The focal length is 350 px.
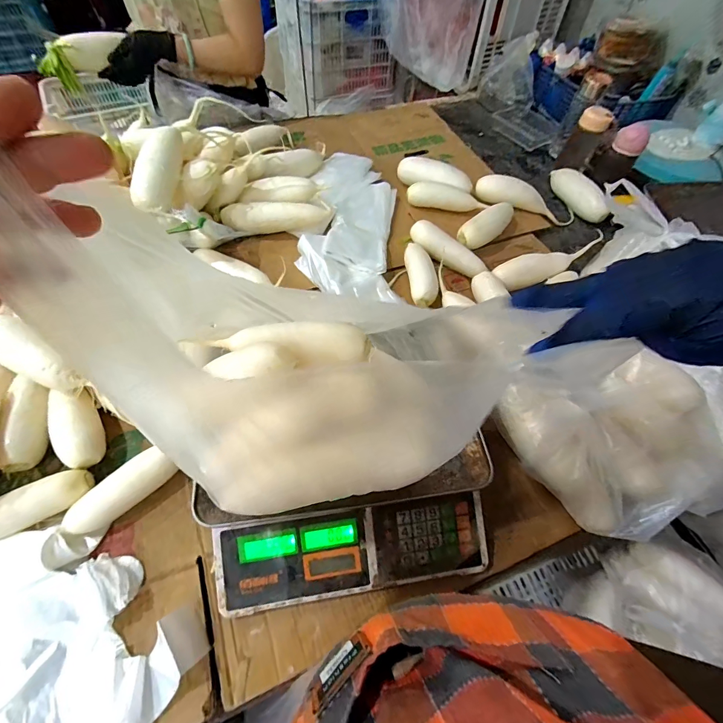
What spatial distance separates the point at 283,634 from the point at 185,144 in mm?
768

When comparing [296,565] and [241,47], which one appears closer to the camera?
[296,565]

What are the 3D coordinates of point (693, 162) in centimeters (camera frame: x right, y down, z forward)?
(80.1, -48.0, 84.7)

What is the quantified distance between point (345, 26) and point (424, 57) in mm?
417

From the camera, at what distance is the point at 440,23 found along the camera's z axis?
1134mm

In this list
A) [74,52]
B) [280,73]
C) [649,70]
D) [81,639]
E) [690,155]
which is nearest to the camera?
[81,639]

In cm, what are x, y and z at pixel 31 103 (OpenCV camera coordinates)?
(-11.0, -8.6, 11.7)

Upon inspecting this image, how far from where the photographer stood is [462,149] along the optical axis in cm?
95.1

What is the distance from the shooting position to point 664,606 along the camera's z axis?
2.166 feet

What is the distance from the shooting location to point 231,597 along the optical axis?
0.399 meters

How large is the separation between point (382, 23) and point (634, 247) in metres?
1.418

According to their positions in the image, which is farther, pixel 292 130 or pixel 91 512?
pixel 292 130

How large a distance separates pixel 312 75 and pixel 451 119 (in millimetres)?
758

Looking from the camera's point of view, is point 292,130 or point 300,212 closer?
point 300,212

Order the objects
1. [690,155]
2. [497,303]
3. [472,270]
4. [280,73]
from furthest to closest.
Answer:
[280,73]
[690,155]
[472,270]
[497,303]

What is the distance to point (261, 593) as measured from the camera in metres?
0.399

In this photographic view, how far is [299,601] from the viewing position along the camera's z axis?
1.313ft

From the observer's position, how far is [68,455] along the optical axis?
1.526ft

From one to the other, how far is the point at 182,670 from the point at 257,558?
11.4 centimetres

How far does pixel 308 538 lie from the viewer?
0.409 meters

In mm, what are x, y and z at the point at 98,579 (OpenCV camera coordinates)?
(-290, 240, 388)

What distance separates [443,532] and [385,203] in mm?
674

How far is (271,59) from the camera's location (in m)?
1.980
